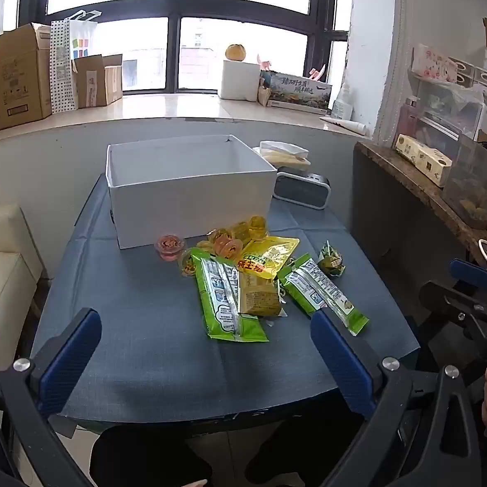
the small tan packet at (259, 299) width, estimated: 0.05 m
sensor-to-blue-covered tabletop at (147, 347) distance: 0.29 m
the yellow packet at (267, 258) vs the small tan packet at (259, 299) farther: the yellow packet
the white box depth estimate: 0.40 m
